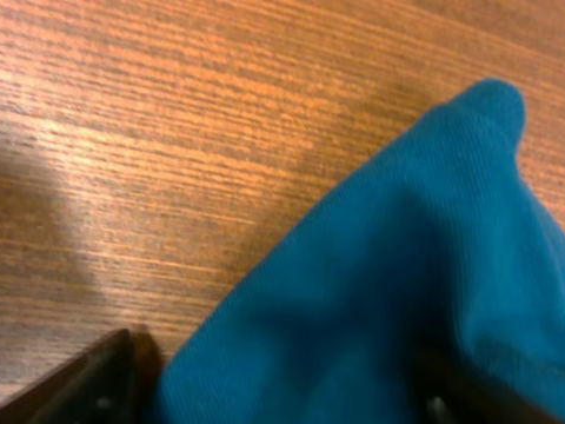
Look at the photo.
Farther one, the point at <451, 378> or the point at <360, 348>? Use a full sentence.
Answer: In this photo, of the point at <451, 378> and the point at <360, 348>, the more distant one is the point at <360, 348>.
Checking: how far is the point at <39, 284> from my camera right now in m? Use a full sentence.
Answer: The photo places the point at <39, 284> at a depth of 0.100 metres.
depth from camera for the point at <386, 340>
In m, please. Use a full sentence.
Answer: From where the picture was taken, the point at <386, 340> is about 0.102 metres away.
How distant is the point at <360, 348> from the point at <21, 230> in m? Use a full sentence.
Answer: In the real scene, the point at <21, 230> and the point at <360, 348> are separated by 0.095 metres, point to point.
Quick sanity check: the point at <192, 250> more than 0.2 metres out from the camera?
Answer: Nope
I'm wondering how far the point at <192, 250> is from the point at <39, 284>. In m, please. Use a full sentence.
Answer: In the real scene, the point at <39, 284> and the point at <192, 250> are separated by 0.041 metres, point to point.
